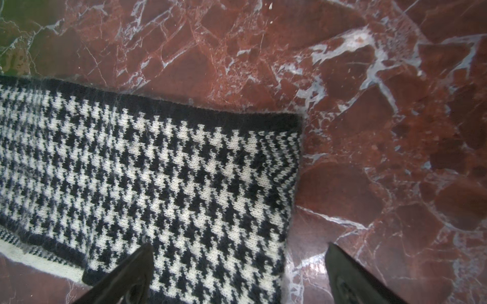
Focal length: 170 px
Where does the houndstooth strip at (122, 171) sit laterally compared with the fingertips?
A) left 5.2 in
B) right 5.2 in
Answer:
A) left 5.2 in
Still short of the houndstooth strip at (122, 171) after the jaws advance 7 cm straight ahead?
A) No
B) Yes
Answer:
B) Yes
